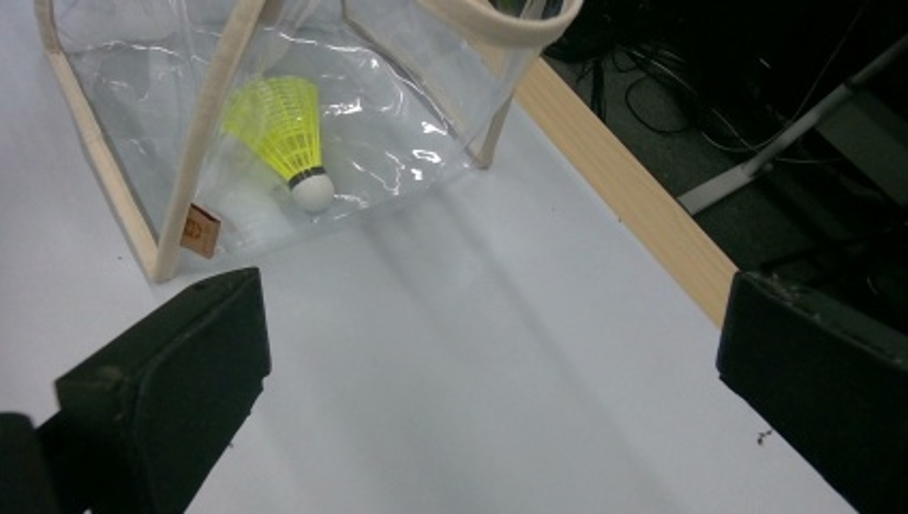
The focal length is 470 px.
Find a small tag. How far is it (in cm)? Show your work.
Location: (202, 225)
Edge pixels: (184, 227), (217, 236)
Size in the image = √((217 - 184)² + (236 - 227)²) = 34 px
Actual size ≈ 1.9 cm
Distance = focal length · actual size / size in the image = 470 · 1.9 / 34 = 26.3 cm
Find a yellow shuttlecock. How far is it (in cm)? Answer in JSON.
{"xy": [273, 110], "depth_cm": 29.7}
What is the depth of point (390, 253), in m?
0.318
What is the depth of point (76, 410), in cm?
5.3
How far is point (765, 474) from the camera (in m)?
0.306
